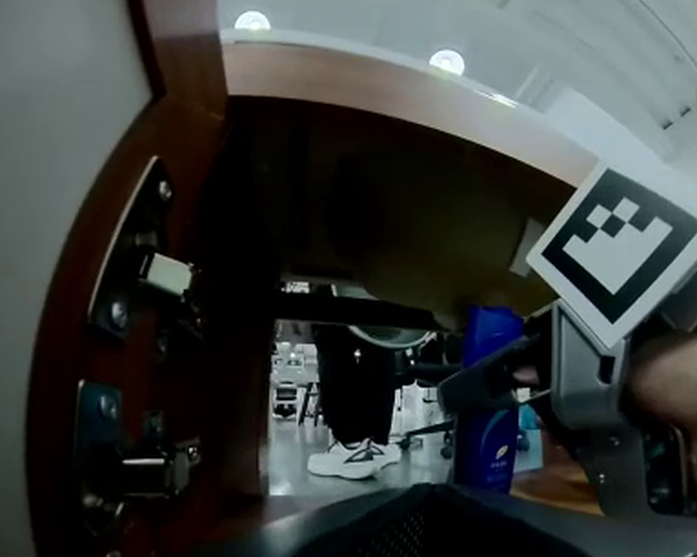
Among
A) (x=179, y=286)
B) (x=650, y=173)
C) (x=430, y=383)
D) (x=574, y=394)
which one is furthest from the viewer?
(x=650, y=173)

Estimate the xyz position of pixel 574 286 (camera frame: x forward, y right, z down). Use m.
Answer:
(0.091, 0.092, -0.002)

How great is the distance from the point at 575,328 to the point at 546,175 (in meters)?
0.129

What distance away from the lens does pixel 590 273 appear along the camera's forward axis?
0.085m

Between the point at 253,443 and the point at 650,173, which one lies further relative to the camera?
the point at 650,173

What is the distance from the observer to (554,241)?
0.106 meters

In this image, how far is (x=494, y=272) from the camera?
10.64 inches

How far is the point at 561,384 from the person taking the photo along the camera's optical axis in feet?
0.285

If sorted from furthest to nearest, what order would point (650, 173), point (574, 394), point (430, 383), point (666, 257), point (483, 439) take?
1. point (650, 173)
2. point (430, 383)
3. point (483, 439)
4. point (574, 394)
5. point (666, 257)

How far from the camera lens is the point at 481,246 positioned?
259 mm

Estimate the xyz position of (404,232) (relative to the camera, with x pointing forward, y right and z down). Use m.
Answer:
(0.272, 0.053, -0.047)

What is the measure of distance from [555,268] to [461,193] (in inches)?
6.03

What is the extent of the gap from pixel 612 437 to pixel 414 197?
9.30 inches

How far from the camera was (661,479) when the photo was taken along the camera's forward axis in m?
0.049

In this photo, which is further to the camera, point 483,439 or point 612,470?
point 483,439

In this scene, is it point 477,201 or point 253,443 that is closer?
point 477,201

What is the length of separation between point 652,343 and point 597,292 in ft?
0.122

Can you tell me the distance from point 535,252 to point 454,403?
4.34 inches

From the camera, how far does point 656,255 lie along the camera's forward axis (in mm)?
62

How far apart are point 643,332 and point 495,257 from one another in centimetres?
19.3

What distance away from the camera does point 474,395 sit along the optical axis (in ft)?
0.464

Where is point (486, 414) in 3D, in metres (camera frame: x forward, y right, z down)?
(0.158, 0.094, 0.093)

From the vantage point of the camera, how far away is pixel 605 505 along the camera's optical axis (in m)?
0.066
